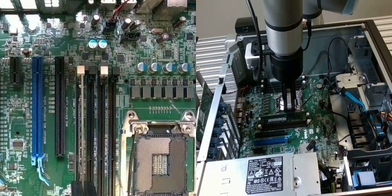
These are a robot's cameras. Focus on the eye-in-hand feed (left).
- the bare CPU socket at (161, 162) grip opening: 48 millimeters
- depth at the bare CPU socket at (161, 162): 204 millimeters
